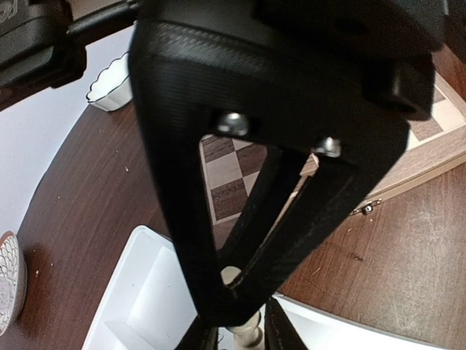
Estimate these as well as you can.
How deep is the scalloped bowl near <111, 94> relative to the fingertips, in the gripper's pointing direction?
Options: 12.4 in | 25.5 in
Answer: 12.4 in
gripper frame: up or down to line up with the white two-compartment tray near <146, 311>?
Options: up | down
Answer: down
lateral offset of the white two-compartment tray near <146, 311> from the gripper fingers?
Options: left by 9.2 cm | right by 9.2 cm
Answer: left by 9.2 cm
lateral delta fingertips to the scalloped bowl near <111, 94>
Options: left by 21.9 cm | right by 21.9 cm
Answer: left by 21.9 cm
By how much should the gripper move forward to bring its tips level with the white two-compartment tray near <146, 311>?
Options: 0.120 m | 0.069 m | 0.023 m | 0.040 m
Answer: 0.069 m
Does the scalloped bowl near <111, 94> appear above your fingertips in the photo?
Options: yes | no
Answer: yes
